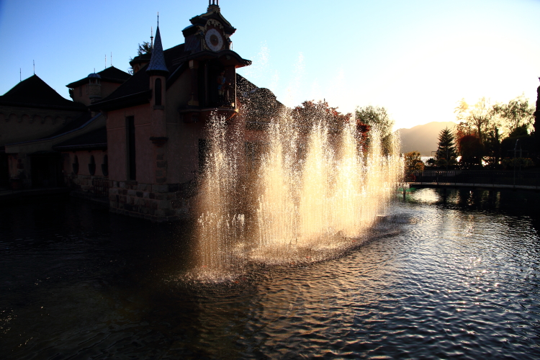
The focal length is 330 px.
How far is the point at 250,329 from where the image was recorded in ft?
18.1

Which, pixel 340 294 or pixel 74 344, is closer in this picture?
pixel 74 344

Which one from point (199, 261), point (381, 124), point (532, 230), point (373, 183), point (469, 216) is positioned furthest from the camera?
point (381, 124)

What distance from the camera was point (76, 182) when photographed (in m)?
23.8

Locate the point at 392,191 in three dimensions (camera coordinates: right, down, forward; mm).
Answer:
(9801, 954, 26766)

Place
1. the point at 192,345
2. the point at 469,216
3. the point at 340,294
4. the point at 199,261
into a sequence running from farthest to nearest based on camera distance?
the point at 469,216 > the point at 199,261 > the point at 340,294 > the point at 192,345

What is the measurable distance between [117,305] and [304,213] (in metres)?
11.0

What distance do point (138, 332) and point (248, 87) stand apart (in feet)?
58.3

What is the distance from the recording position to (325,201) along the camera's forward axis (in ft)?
66.7

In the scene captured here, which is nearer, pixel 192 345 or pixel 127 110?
pixel 192 345

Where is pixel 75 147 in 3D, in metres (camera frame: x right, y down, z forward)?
(-12.86, -2.12, 22.00)

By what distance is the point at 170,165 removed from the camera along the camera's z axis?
14523 millimetres

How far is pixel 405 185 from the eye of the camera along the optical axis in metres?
28.6

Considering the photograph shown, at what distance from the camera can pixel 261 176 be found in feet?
59.4

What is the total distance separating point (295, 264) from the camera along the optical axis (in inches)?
335

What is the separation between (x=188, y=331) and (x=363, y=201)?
1699cm

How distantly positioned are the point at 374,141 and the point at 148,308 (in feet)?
103

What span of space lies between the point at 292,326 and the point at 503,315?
3.84m

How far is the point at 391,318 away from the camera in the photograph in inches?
228

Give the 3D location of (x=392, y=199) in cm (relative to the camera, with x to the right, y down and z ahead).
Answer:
(837, 131, 2286)

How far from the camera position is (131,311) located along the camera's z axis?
6141 mm

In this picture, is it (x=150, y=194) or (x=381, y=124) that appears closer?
(x=150, y=194)

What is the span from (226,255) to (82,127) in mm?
21472
